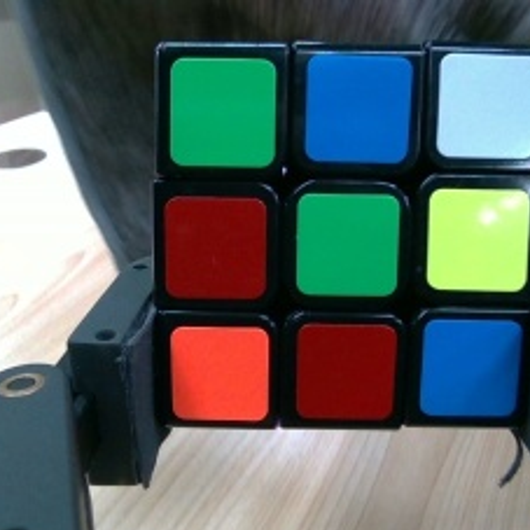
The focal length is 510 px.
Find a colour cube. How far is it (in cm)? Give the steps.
Location: (349, 164)
Endpoints: (350, 45), (350, 426)
Span in the image = 426 - 45 = 381 px
True span ≈ 6.0 cm
Depth = focal length * true span / span in the image = 510 * 6.0 / 381 = 8.0 cm
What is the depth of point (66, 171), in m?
0.415
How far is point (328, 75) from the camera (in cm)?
7.6
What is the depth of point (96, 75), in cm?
15.1
